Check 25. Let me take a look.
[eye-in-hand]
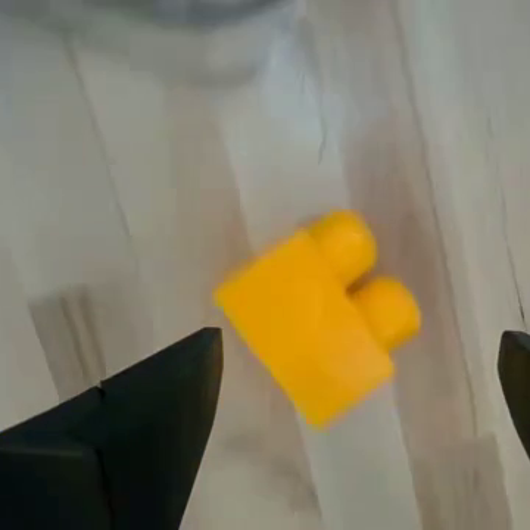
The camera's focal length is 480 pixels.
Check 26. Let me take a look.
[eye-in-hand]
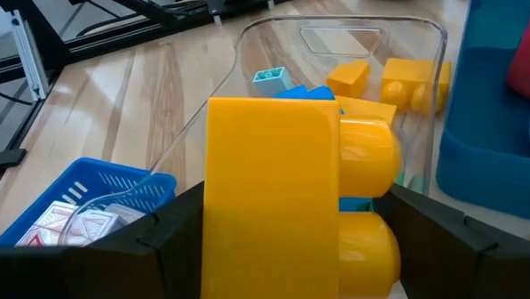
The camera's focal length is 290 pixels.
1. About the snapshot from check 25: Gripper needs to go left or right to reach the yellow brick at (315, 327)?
left
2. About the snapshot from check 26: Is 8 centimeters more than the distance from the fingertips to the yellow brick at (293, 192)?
Yes.
